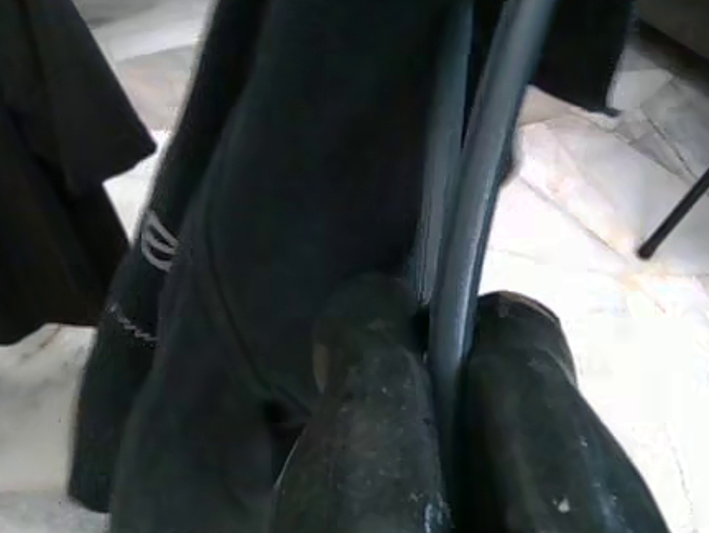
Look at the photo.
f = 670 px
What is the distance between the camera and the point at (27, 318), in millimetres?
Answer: Approximately 679 millimetres
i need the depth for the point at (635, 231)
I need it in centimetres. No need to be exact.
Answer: Approximately 113 centimetres
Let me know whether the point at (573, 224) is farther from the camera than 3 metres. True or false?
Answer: False
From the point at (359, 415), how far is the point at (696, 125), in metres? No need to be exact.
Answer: Approximately 1.46 metres
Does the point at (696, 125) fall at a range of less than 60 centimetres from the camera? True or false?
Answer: False
